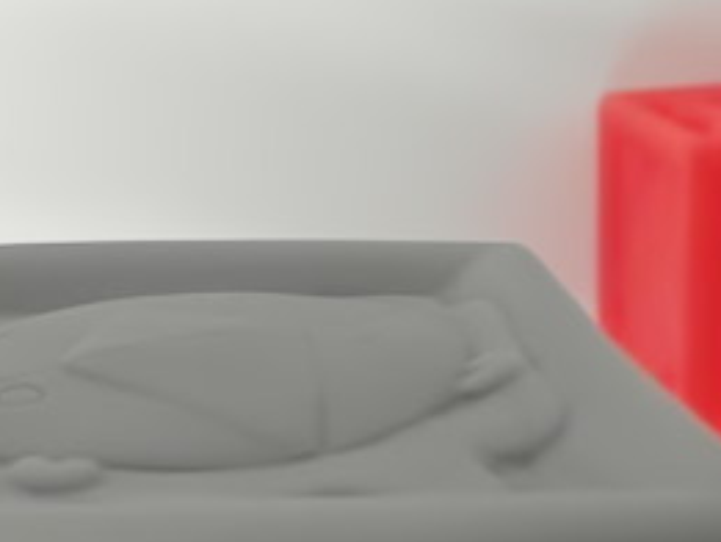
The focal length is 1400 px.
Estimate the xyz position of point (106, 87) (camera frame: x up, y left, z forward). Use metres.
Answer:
(0.035, 0.048, 0.264)

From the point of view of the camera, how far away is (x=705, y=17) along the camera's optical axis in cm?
27.1

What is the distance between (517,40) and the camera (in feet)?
0.883

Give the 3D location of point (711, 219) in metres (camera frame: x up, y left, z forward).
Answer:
(0.008, -0.054, 0.227)

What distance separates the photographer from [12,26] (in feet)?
0.853

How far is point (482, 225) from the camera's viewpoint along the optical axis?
10.92 inches

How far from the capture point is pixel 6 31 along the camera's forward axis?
260 millimetres

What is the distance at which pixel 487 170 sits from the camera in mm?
275

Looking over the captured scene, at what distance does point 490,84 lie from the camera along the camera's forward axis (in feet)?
0.888

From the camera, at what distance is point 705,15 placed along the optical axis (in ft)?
0.891

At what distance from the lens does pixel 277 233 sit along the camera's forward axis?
27.4cm
